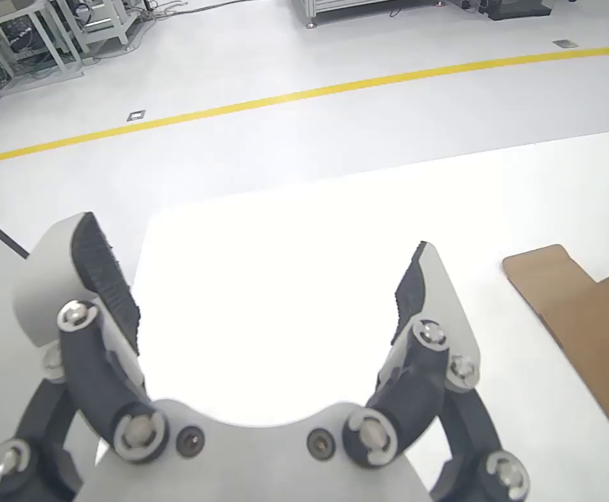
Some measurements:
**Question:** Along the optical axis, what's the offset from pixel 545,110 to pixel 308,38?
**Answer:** 2.4 feet.

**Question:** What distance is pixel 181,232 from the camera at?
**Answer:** 1.3 feet.

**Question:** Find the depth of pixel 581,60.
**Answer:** 6.2 feet.

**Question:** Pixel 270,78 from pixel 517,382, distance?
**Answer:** 7.2 feet.

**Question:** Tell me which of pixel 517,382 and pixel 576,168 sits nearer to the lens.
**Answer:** Pixel 517,382.

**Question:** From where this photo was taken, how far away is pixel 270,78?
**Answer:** 6.6 feet.

